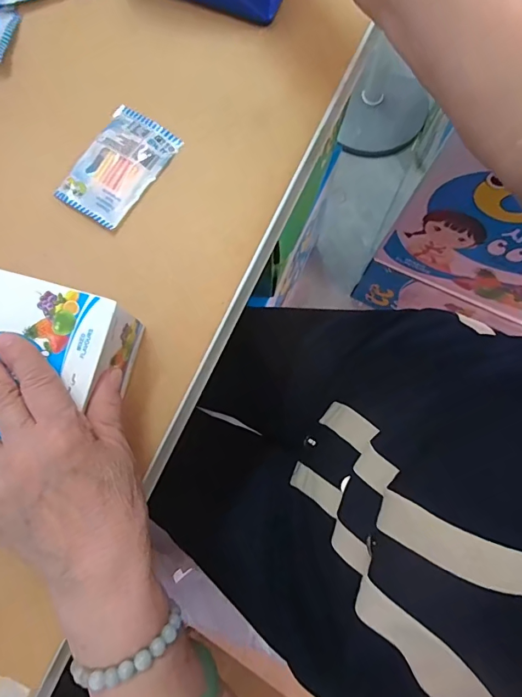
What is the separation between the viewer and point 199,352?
35.1 centimetres

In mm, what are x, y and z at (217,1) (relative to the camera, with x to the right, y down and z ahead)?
(-39, -316, 395)

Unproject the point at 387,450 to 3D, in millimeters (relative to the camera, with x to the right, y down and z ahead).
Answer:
(97, 78, 331)

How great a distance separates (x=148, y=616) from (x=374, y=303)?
0.833 m

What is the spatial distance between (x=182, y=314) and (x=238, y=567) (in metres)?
0.296

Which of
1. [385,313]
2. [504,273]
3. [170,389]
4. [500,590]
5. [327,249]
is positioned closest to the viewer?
[500,590]

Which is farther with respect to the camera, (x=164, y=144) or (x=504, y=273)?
(x=504, y=273)

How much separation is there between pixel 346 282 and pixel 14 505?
0.903m

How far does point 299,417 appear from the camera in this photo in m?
0.483

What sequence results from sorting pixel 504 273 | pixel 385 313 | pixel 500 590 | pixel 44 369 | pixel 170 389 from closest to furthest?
pixel 500 590 < pixel 44 369 < pixel 170 389 < pixel 385 313 < pixel 504 273

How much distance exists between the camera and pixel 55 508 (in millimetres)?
233

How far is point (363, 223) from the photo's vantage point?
1.066 meters

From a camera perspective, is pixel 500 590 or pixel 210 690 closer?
pixel 500 590

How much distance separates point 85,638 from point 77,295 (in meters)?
0.199

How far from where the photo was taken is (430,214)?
60.9 centimetres

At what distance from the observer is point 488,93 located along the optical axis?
0.945 ft

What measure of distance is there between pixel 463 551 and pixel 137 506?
180 mm

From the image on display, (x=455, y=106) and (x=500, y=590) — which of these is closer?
(x=500, y=590)

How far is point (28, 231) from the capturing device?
36.6 centimetres

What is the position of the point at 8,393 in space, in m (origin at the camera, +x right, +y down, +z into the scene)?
(-0.148, 0.026, 0.255)

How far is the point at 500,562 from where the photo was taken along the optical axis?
0.207m

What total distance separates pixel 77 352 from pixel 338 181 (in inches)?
35.22

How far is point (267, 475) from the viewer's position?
0.480 m
